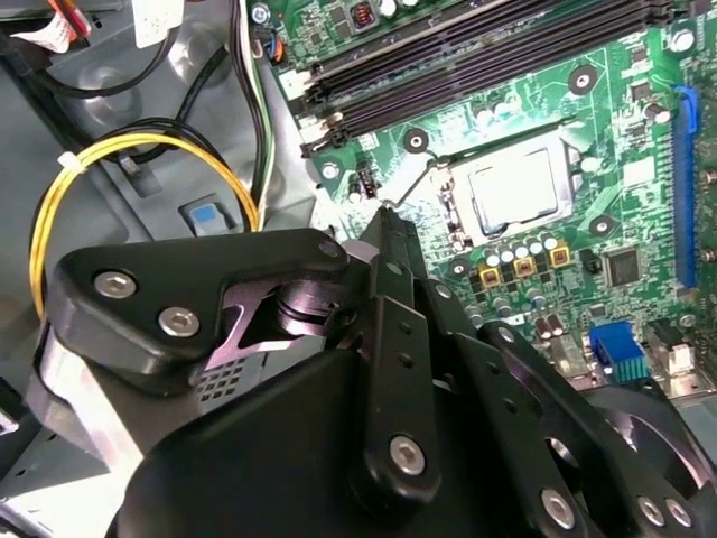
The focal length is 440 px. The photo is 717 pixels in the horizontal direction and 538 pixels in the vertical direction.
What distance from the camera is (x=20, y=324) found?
16.7cm

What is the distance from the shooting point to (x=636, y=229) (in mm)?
227

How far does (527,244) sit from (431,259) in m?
0.050

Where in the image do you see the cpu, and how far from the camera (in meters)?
(513, 189), 0.213 meters

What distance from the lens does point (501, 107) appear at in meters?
0.199

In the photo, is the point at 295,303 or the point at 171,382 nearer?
the point at 171,382

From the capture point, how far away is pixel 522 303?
10.06 inches

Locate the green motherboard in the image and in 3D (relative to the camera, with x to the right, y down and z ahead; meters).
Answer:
[610,118], at (0.114, -0.067, 0.199)

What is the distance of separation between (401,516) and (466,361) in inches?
1.57

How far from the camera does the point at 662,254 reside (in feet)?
0.768

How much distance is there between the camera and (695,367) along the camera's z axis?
9.54 inches

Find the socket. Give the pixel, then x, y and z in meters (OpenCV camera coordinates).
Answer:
(454, 207), at (0.049, -0.029, 0.223)

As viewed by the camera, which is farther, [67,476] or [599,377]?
[599,377]

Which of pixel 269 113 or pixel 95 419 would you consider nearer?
pixel 95 419

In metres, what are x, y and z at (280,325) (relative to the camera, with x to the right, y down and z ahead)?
(-0.019, 0.015, 0.110)

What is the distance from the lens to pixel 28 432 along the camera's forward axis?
145 mm

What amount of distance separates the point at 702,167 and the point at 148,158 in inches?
10.28

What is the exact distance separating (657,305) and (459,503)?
241mm

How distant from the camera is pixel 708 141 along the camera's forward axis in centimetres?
18.1

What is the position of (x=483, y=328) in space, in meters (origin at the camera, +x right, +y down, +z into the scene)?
(0.035, 0.017, 0.122)
